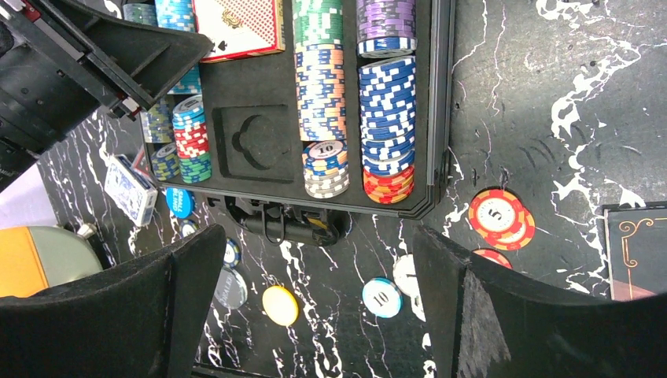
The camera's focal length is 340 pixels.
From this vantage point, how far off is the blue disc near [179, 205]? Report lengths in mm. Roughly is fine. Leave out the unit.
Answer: 457
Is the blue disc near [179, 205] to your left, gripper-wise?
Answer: Yes.
